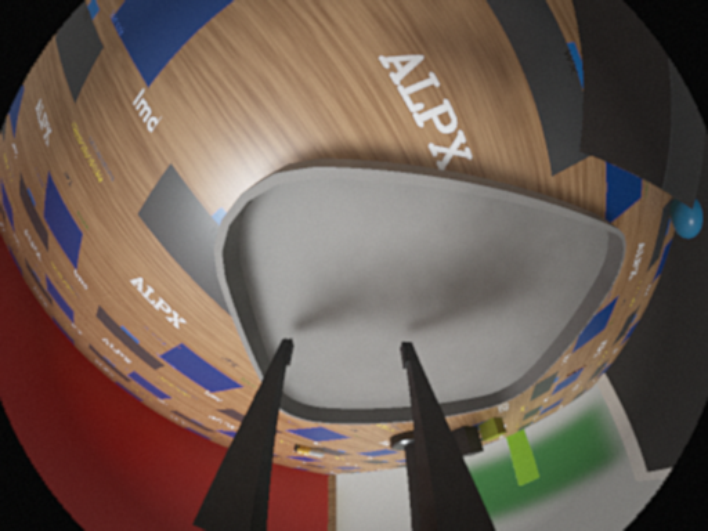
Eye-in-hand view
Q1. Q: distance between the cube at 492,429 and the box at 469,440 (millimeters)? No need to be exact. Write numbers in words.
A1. fifty-five millimetres

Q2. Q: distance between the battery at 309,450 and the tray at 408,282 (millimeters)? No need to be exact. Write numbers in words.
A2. four hundred thirty-three millimetres

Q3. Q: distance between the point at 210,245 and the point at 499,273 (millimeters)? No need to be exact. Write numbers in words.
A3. one hundred seventy-two millimetres

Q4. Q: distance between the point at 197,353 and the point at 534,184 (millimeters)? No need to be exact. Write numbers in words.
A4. two hundred ninety millimetres

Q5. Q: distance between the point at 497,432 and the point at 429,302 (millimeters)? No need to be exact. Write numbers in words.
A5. three hundred ninety-one millimetres

